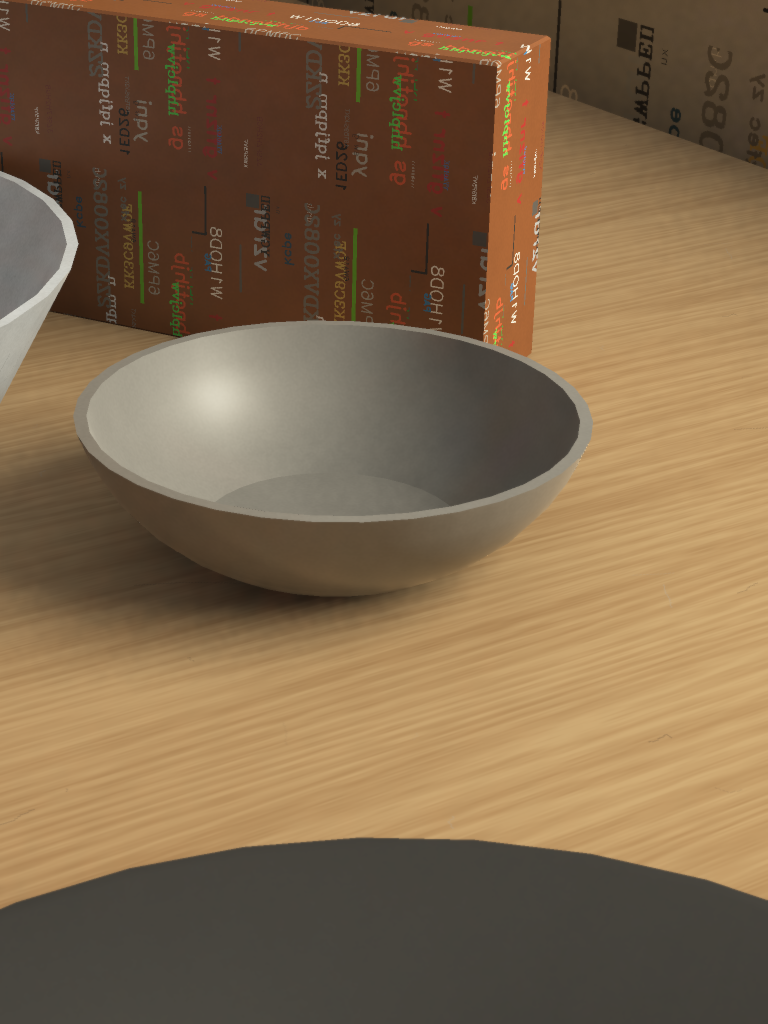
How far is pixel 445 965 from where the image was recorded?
1.059 feet

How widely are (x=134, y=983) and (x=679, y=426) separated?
28.9 centimetres

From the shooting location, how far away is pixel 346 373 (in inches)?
20.69

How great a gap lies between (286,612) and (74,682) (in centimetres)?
5.4

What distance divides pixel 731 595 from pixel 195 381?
144 mm

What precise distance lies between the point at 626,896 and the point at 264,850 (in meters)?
0.059

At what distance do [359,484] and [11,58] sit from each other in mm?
185

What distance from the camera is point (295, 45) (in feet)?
1.824

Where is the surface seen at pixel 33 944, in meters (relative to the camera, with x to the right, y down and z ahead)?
(-0.054, 0.067, 0.315)

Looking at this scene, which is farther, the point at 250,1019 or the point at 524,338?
the point at 524,338

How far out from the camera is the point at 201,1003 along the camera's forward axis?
0.314m

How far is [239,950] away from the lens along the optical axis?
32.2 centimetres

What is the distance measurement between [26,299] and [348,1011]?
0.960 ft

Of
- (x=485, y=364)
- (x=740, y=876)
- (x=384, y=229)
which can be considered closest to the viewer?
(x=740, y=876)

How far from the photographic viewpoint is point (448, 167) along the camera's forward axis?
0.550 meters

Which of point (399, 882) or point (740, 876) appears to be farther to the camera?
point (740, 876)

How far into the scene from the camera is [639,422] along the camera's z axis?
1.841ft

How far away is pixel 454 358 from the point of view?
20.40 inches

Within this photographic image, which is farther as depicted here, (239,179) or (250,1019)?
(239,179)

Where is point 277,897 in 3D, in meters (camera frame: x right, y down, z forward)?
(-0.017, 0.062, 0.329)

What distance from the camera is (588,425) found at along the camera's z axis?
1.540ft

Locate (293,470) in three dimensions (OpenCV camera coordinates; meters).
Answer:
(-0.023, -0.010, 0.515)

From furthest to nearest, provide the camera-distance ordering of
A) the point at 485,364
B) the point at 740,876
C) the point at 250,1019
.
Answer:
the point at 485,364, the point at 740,876, the point at 250,1019
